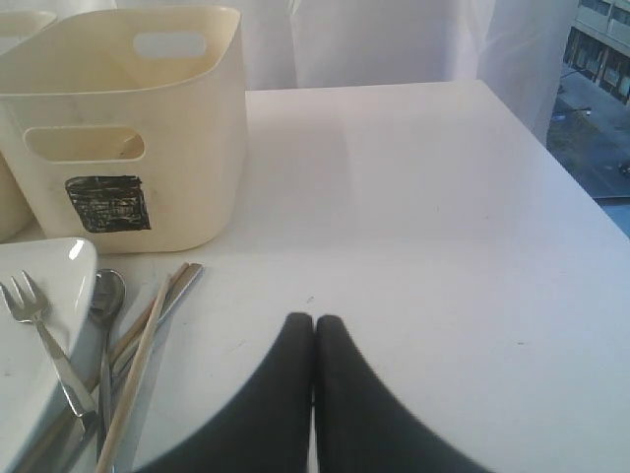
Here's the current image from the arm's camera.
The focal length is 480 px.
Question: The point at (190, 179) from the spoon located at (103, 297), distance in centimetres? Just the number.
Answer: 10.3

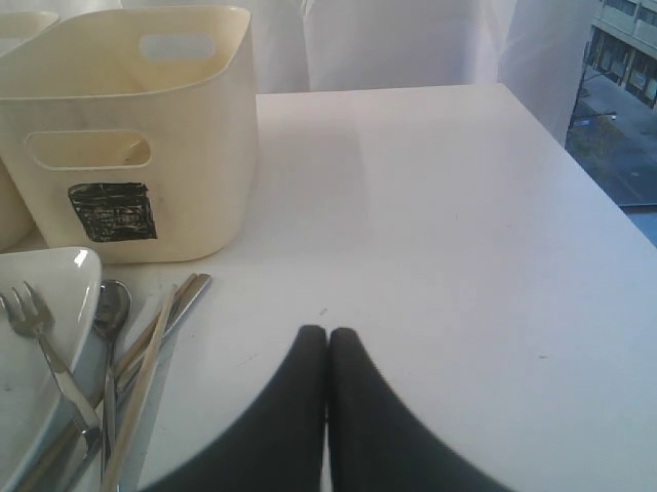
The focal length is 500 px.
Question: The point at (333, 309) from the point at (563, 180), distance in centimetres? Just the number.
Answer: 26.0

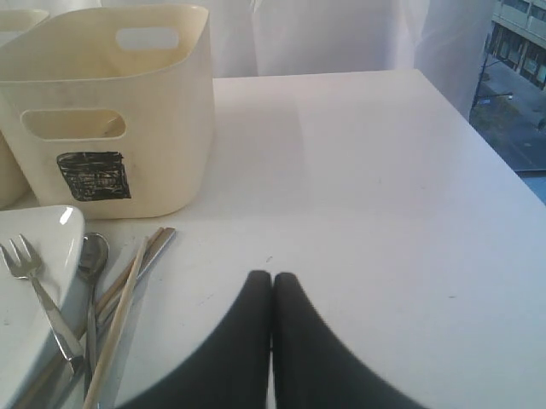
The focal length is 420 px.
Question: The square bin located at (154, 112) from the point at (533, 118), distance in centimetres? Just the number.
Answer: 212.0

